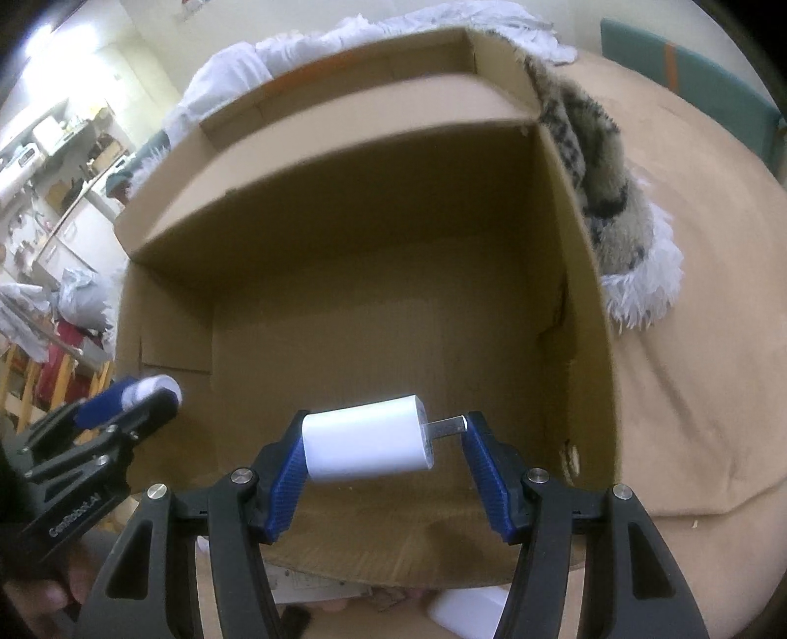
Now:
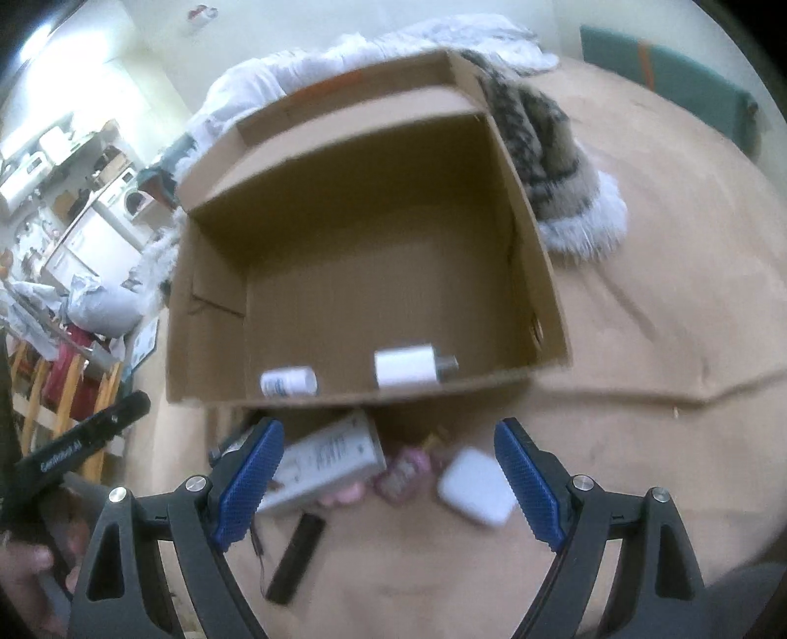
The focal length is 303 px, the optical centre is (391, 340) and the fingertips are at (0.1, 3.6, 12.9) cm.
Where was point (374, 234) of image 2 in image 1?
[369, 279]
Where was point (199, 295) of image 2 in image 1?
[149, 362]
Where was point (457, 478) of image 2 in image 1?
[449, 608]
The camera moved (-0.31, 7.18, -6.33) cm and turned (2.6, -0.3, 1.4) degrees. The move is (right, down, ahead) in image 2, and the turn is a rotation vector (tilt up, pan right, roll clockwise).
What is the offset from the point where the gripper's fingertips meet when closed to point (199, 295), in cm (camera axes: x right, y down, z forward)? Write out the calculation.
In image 1: (149, 362)
Lens distortion: too large to triangulate
Depth ≈ 24.4 cm
Right of the camera ≈ -18.3 cm
Down from the camera ≈ -4.3 cm
Offset = (right, down, depth) - fingertips = (-18.3, -4.3, 24.4) - (0.1, 3.6, 12.9) = (-18.4, -7.9, 11.5) cm
Would closing now pinch that exact spot? no
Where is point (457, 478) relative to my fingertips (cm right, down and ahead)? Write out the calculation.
In image 1: (449, 608)
Lens distortion: too large to triangulate
Depth ≈ 18.3 cm
Right of the camera ≈ 4.4 cm
Down from the camera ≈ 9.1 cm
Offset = (right, down, depth) - fingertips = (4.4, 9.1, 18.3) - (0.1, 3.6, 12.9) = (4.3, 5.5, 5.4) cm
Would closing now pinch that exact spot? no
